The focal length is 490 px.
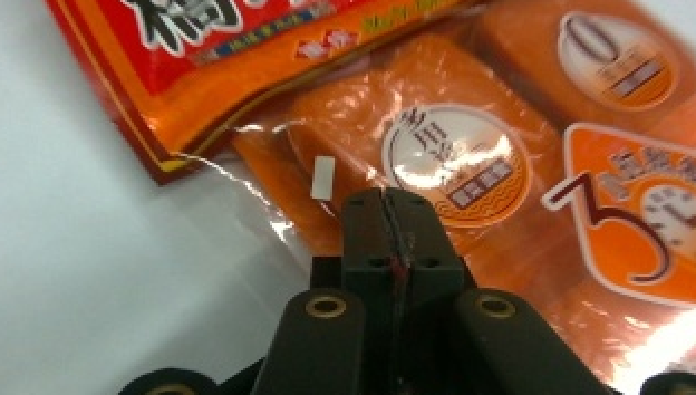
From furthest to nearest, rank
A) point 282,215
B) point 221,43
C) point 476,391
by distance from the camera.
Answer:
point 221,43 → point 282,215 → point 476,391

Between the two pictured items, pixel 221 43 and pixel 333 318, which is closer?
pixel 333 318

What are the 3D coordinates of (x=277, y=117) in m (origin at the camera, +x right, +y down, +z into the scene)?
(-0.018, -0.020, 0.121)

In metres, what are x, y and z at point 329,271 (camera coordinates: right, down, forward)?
(-0.003, 0.013, 0.084)

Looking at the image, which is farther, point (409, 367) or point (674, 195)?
point (674, 195)

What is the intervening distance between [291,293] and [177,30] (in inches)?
3.11

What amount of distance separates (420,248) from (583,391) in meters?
0.035

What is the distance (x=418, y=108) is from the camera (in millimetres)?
123

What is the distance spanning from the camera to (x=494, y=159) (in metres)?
0.117

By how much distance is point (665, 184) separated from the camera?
11.9cm

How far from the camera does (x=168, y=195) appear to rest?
124mm

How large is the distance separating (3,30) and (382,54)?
11.2 centimetres

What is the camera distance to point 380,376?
7.6cm

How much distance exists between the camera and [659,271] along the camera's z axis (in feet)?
0.340

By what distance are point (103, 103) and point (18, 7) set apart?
0.054 m

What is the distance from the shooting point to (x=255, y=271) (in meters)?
0.118

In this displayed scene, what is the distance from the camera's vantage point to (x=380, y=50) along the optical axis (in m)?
0.137

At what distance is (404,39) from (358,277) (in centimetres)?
8.6

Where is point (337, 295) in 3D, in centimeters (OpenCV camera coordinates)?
(-0.2, 1.5, 7.5)

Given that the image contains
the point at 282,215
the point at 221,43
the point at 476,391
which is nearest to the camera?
the point at 476,391

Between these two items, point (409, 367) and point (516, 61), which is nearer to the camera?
point (409, 367)

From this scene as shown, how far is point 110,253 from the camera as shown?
11.4 cm

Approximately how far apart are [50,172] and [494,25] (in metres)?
0.130
